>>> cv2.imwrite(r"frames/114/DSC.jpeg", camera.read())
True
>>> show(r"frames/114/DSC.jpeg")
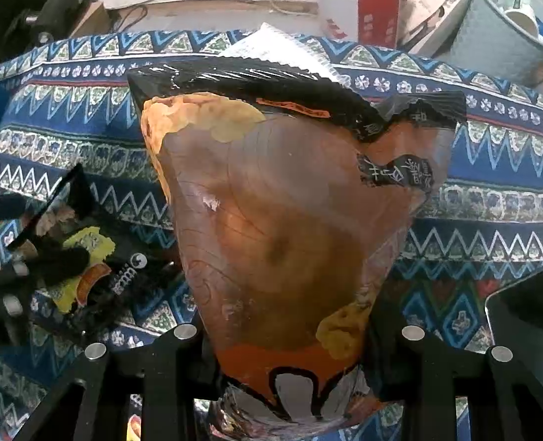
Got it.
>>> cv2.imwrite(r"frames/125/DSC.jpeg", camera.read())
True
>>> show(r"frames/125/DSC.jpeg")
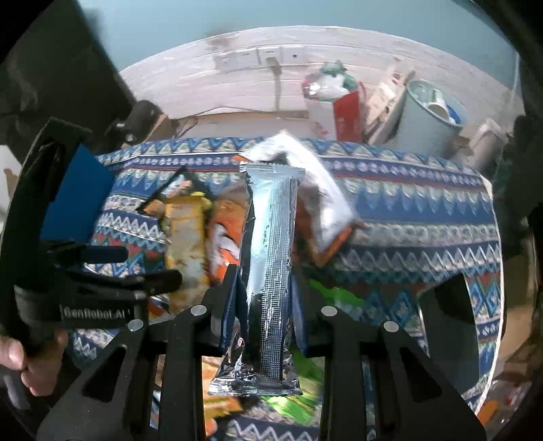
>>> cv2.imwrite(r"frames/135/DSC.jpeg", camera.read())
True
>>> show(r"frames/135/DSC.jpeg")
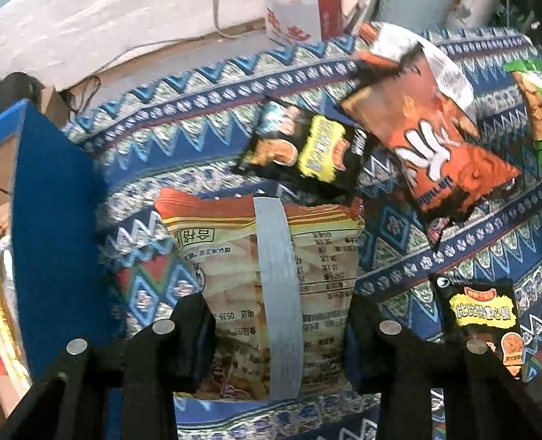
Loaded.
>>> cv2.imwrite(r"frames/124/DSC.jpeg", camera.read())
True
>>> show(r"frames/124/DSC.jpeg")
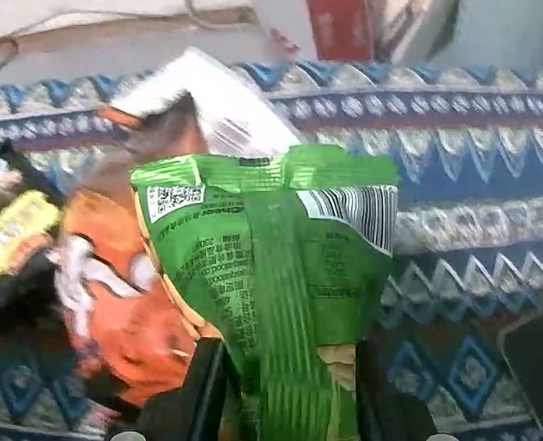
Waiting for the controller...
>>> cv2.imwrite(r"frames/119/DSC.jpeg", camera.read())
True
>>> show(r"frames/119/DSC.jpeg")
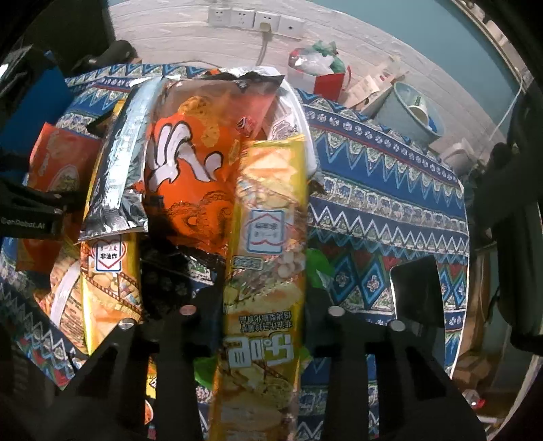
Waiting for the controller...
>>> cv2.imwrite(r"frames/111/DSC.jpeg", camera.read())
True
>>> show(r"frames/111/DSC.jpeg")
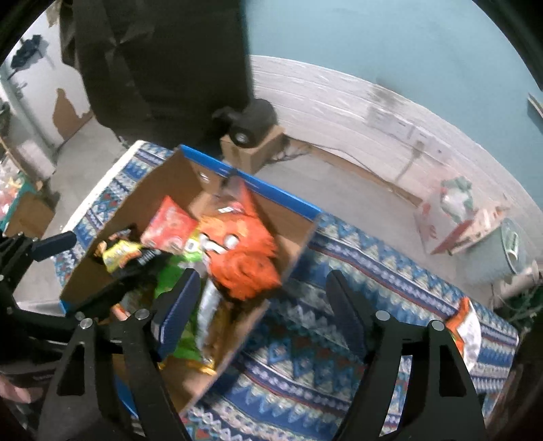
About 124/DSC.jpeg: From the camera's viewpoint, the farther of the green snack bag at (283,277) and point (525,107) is point (525,107).
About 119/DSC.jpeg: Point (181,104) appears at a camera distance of 11.2 cm.
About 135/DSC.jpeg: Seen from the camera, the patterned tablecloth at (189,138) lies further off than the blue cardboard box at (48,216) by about 8.5 cm.
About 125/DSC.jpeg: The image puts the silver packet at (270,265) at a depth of 10.7 cm.
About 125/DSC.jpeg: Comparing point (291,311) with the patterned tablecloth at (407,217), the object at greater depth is the patterned tablecloth at (407,217).
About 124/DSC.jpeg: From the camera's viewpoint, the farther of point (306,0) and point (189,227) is point (306,0).
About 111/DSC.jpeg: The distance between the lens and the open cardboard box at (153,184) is 27.1 cm.
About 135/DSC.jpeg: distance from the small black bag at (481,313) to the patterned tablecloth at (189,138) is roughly 28.3 cm
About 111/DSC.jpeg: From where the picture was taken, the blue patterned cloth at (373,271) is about 27.2 cm away.
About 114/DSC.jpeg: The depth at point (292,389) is 7.6 cm.
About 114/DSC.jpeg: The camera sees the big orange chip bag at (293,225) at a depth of 6.9 cm.
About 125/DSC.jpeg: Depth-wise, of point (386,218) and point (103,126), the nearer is point (386,218).
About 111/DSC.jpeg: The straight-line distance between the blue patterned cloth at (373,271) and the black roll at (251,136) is 64.9 cm.
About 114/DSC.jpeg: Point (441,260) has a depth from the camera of 18.2 cm.
